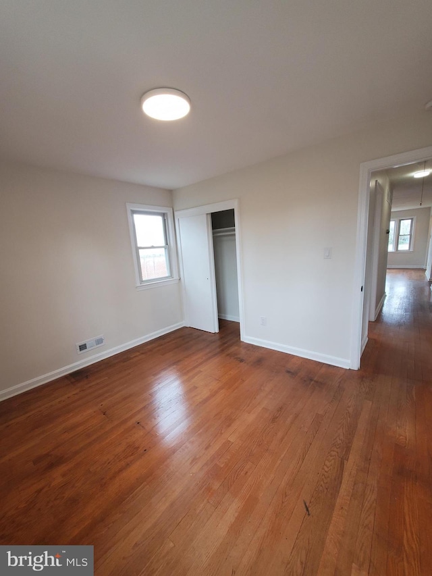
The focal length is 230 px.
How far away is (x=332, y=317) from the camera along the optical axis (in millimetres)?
2678

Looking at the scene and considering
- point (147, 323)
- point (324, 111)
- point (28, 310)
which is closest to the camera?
point (324, 111)

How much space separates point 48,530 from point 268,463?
4.39 feet

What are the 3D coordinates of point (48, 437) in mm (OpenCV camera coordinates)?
(-1434, 1275, 1948)

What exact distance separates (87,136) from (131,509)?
279cm

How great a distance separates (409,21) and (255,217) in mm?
2010

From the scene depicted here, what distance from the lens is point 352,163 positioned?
7.54ft

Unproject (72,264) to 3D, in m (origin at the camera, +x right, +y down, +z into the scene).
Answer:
(-1.84, -0.30, 2.93)

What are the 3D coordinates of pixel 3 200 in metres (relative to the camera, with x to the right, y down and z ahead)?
(-2.22, -0.92, 2.38)

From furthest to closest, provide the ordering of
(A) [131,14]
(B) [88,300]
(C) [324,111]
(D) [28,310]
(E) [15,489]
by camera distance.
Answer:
(B) [88,300], (D) [28,310], (C) [324,111], (E) [15,489], (A) [131,14]

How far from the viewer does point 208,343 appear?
361cm

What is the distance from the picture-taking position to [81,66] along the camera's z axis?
1.26m

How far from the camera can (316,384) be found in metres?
2.41

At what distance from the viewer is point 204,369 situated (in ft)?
9.31

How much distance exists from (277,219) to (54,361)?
3.31 meters

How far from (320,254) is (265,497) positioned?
227cm

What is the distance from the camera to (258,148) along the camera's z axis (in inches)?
97.0

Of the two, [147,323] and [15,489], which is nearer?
[15,489]

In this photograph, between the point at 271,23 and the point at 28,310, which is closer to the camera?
the point at 271,23

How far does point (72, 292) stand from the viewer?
295 cm

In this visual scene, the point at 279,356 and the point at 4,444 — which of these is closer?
the point at 4,444

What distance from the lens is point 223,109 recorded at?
173cm

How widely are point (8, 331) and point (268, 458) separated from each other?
287 cm
